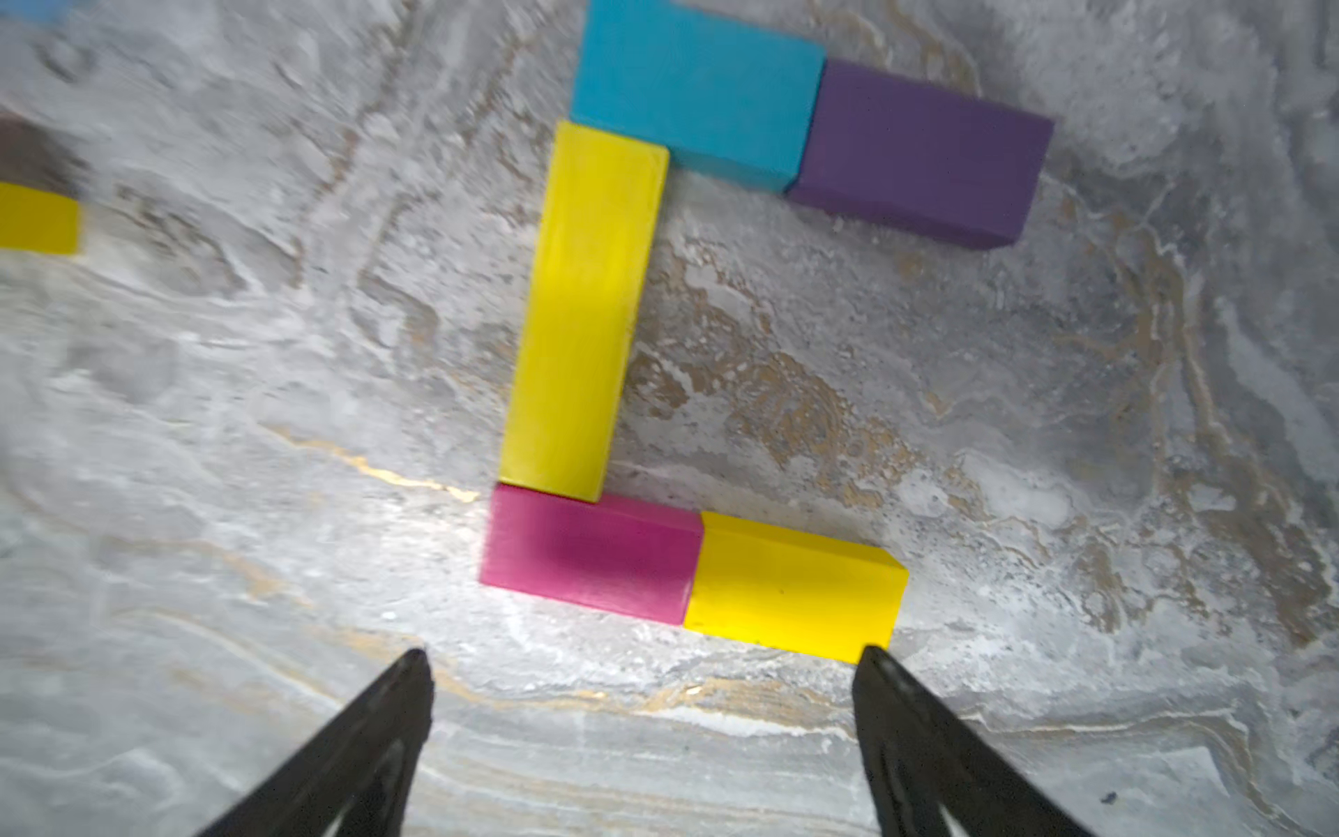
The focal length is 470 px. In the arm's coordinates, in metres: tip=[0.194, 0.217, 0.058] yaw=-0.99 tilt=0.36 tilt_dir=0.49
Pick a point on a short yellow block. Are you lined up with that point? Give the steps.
Short yellow block: pixel (793, 586)
Spot straight below the gripper: (649, 586)
Offset right in the picture ≈ 0.042 m
Offset up in the picture ≈ 0.000 m
Picture right, in the arm's axes = (cos(yaw), sin(yaw)) = (cos(-0.99), sin(-0.99)) = (0.549, -0.836)
Picture up, in the arm's axes = (-sin(yaw), cos(yaw)) = (0.836, 0.549)
Move = offset right · picture right + offset up · picture up = 0.042 · (0.549, -0.836) + 0.000 · (0.836, 0.549) = (0.023, -0.035) m
New position = tip + move = (0.194, 0.217) + (0.023, -0.035) = (0.217, 0.182) m
Distance to move = √(0.023² + (-0.035)²) = 0.042 m
Lined up (within 0.02 m)? 0.042 ≥ 0.02, so no
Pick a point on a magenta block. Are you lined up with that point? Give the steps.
Magenta block: pixel (586, 555)
Spot straight below the gripper: (649, 586)
Offset right in the picture ≈ -0.018 m
Offset up in the picture ≈ 0.009 m
Picture right, in the arm's axes = (cos(yaw), sin(yaw)) = (cos(-0.99), sin(-0.99)) = (0.549, -0.836)
Picture up, in the arm's axes = (-sin(yaw), cos(yaw)) = (0.836, 0.549)
Move = offset right · picture right + offset up · picture up = -0.018 · (0.549, -0.836) + 0.009 · (0.836, 0.549) = (-0.002, 0.020) m
New position = tip + move = (0.194, 0.217) + (-0.002, 0.020) = (0.192, 0.237) m
Distance to move = √((-0.002)² + 0.020²) = 0.02010 m
Lined up (within 0.02 m)? 0.02010 ≥ 0.02, so no
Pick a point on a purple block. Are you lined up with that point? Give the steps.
Purple block: pixel (921, 152)
Spot straight below the gripper: (649, 586)
Offset right in the picture ≈ 0.069 m
Offset up in the picture ≈ 0.111 m
Picture right, in the arm's axes = (cos(yaw), sin(yaw)) = (cos(-0.99), sin(-0.99)) = (0.549, -0.836)
Picture up, in the arm's axes = (-sin(yaw), cos(yaw)) = (0.836, 0.549)
Move = offset right · picture right + offset up · picture up = 0.069 · (0.549, -0.836) + 0.111 · (0.836, 0.549) = (0.131, 0.003) m
New position = tip + move = (0.194, 0.217) + (0.131, 0.003) = (0.325, 0.220) m
Distance to move = √(0.131² + 0.003²) = 0.131 m
Lined up (within 0.02 m)? 0.131 ≥ 0.02, so no
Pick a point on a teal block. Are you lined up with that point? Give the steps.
Teal block: pixel (696, 95)
Spot straight below the gripper: (649, 586)
Offset right in the picture ≈ 0.011 m
Offset up in the picture ≈ 0.122 m
Picture right, in the arm's axes = (cos(yaw), sin(yaw)) = (cos(-0.99), sin(-0.99)) = (0.549, -0.836)
Picture up, in the arm's axes = (-sin(yaw), cos(yaw)) = (0.836, 0.549)
Move = offset right · picture right + offset up · picture up = 0.011 · (0.549, -0.836) + 0.122 · (0.836, 0.549) = (0.108, 0.058) m
New position = tip + move = (0.194, 0.217) + (0.108, 0.058) = (0.302, 0.275) m
Distance to move = √(0.108² + 0.058²) = 0.123 m
Lined up (within 0.02 m)? 0.123 ≥ 0.02, so no
